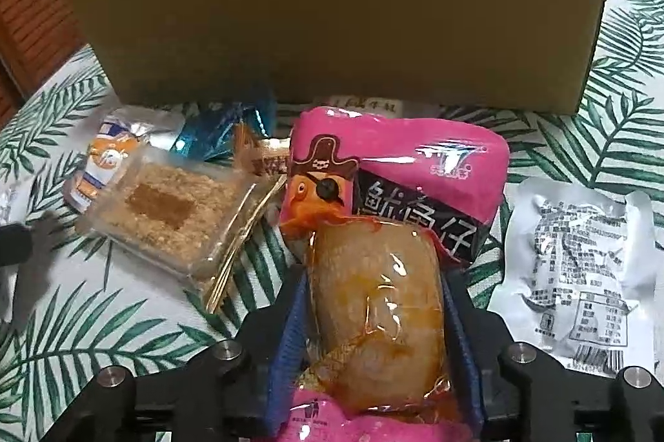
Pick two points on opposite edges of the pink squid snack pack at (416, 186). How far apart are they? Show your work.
Actual span ≈ 6.9 cm
Opposite edges: (289, 165), (501, 200)
Span in the image = √((501 - 289)² + (200 - 165)²) = 215 px
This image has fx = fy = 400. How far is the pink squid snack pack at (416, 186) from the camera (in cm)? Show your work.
Distance from the camera = focal length × actual span / span in the image = 400 × 6.9 / 215 = 12.8 cm
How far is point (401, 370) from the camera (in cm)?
8.8
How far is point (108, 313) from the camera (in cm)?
14.3
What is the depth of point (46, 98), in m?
0.304
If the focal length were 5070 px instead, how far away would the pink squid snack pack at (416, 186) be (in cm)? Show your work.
Distance from the camera = focal length × actual span / span in the image = 5070 × 6.9 / 215 = 162.7 cm
